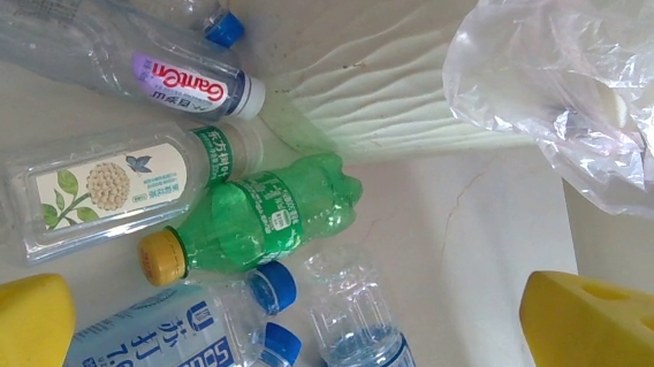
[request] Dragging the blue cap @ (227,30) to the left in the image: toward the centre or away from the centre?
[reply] Away from the centre
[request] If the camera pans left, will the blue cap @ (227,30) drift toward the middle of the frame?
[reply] Yes
